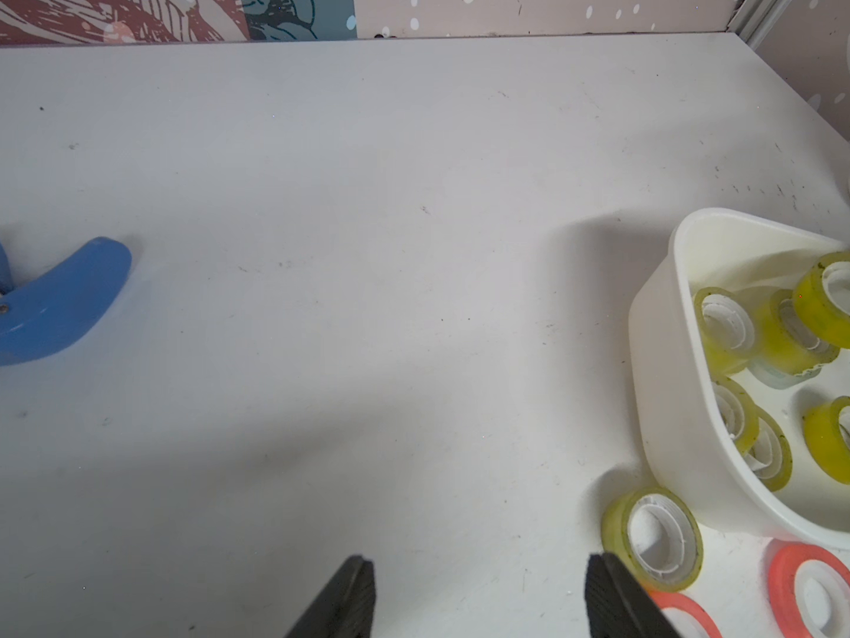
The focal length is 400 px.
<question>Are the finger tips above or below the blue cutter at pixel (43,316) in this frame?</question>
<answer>below</answer>
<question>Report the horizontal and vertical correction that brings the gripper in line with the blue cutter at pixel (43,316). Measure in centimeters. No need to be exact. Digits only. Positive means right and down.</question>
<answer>-17, -3</answer>
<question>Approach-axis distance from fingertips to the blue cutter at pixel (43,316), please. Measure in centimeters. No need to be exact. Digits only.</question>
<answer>8</answer>
